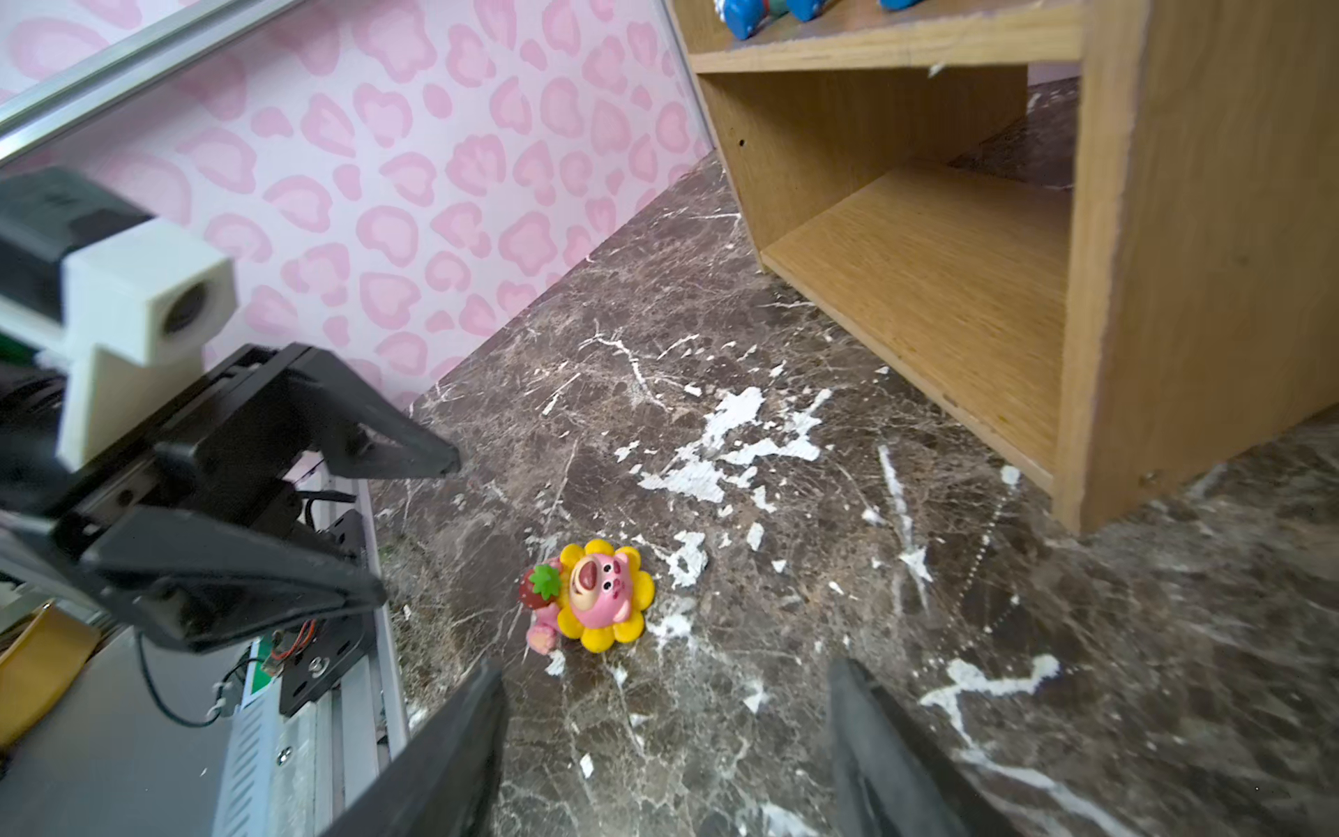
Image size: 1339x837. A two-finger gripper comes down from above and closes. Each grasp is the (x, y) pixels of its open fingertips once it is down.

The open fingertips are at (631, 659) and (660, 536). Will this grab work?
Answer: No

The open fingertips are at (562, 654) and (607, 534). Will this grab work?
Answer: Yes

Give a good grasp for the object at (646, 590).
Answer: [[520, 644], [656, 560]]

